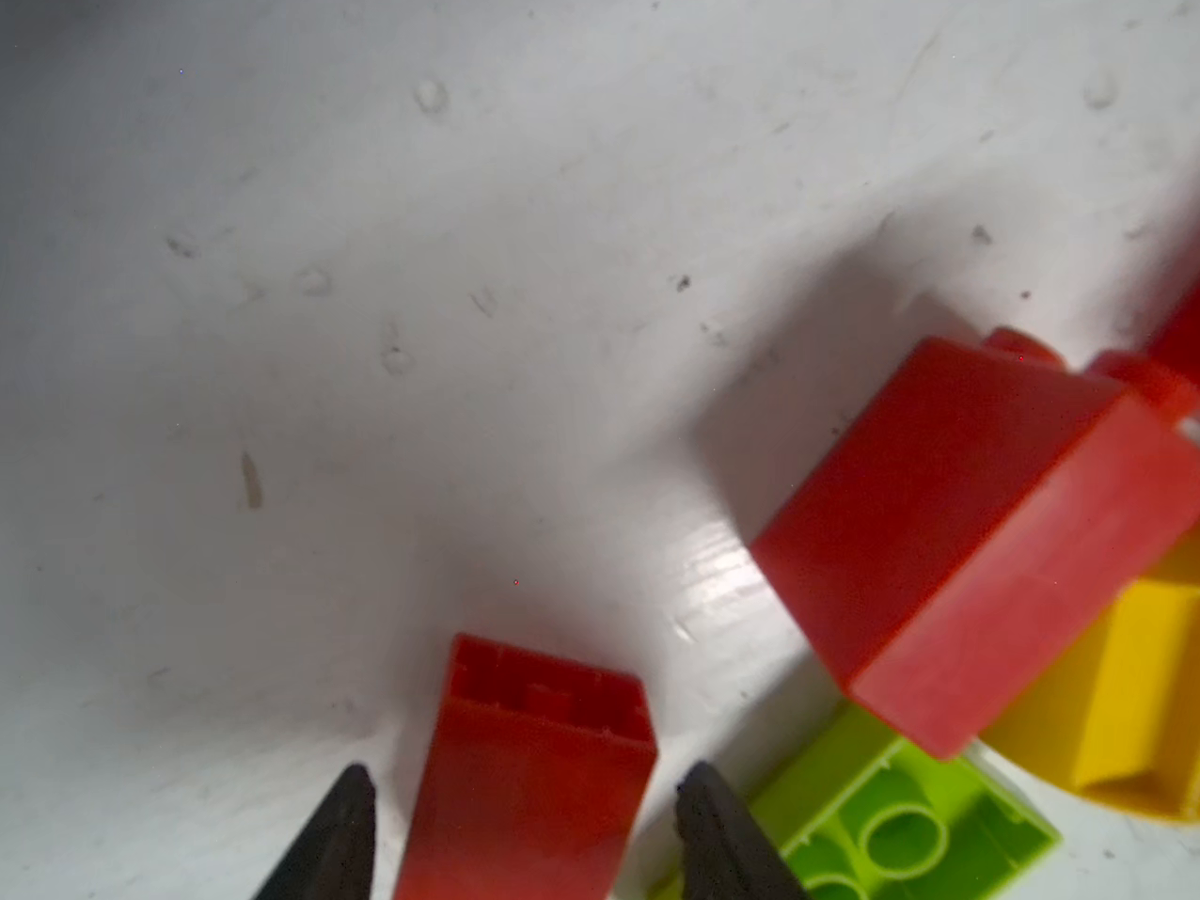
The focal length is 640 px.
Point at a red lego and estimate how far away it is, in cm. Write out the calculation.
Position in the image: (542, 754)
Edges: (424, 773), (632, 823)
Apparent size = √((632 − 424)² + (823 − 773)²) = 214 px
True size ≈ 3.1 cm
Distance from the camera = focal length × true size ÷ apparent size = 640 × 3.1 ÷ 214 = 9.3 cm
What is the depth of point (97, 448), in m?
0.094
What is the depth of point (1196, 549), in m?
0.080
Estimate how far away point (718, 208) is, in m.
0.084
